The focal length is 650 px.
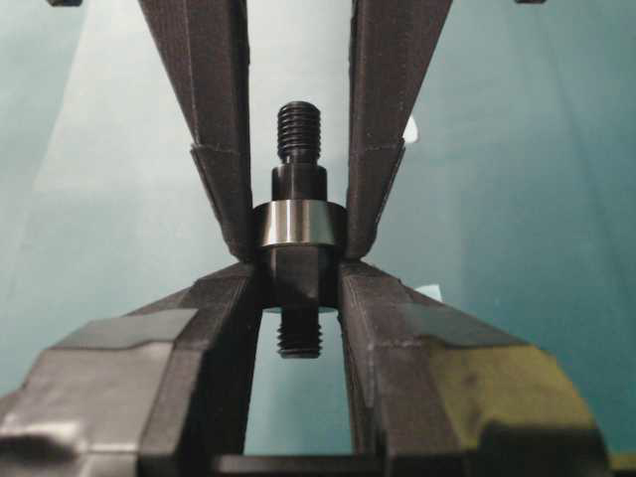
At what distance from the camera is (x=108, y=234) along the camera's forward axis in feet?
0.905

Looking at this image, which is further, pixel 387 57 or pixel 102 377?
pixel 387 57

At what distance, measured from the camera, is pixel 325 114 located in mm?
299

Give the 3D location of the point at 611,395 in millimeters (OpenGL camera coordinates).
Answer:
(98, -49, -213)

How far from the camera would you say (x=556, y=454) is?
0.062 metres

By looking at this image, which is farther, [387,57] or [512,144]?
[512,144]

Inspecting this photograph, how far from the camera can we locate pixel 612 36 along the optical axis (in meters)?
0.291

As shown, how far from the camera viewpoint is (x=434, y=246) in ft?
0.826

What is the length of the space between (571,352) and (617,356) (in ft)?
0.049

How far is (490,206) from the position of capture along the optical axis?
0.258 metres

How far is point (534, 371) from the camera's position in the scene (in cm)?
7.3

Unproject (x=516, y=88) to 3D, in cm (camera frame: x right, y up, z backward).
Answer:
(9.0, 7.0, -28.6)

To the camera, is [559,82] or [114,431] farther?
[559,82]

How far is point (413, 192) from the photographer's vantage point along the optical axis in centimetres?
26.7

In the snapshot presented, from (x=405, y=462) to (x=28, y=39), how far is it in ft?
1.192

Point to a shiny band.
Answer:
[292,225]

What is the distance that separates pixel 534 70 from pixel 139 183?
0.184 meters

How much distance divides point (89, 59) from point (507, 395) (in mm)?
327
